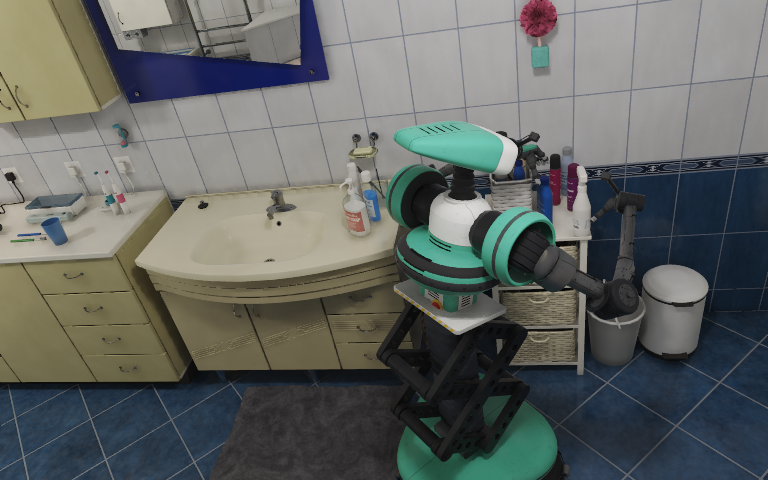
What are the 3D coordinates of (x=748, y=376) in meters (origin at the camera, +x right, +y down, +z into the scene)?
(1.451, 0.543, 2.294)

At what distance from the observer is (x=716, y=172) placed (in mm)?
2230

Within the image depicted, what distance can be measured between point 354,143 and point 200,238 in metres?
0.736

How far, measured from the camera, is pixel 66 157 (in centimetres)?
263.9

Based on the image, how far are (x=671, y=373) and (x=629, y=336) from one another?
9.63 inches

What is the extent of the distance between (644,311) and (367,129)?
1.333 meters

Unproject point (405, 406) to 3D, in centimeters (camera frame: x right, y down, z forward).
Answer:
(7.0, 54.2, 187.4)

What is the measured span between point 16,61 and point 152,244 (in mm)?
851

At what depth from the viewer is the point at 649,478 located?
2017mm

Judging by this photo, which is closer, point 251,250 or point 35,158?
point 251,250

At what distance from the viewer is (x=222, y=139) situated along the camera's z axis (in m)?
2.465

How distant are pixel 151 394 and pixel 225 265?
1.065 m

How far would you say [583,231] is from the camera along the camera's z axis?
2.021 meters

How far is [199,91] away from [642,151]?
1.766 meters

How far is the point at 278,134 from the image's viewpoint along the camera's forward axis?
7.915 ft

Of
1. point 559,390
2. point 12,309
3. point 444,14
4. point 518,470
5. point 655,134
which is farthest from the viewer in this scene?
point 12,309

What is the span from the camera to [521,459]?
1872 millimetres

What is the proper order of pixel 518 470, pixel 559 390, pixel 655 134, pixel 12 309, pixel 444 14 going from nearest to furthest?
pixel 518 470 < pixel 444 14 < pixel 655 134 < pixel 559 390 < pixel 12 309

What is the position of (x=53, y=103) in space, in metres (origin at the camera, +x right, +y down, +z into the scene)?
(-1.311, -0.541, 2.285)

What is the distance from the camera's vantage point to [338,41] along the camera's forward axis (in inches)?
84.75

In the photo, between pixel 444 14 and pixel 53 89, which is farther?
pixel 53 89

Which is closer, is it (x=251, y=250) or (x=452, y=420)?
(x=452, y=420)

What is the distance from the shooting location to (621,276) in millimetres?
1520
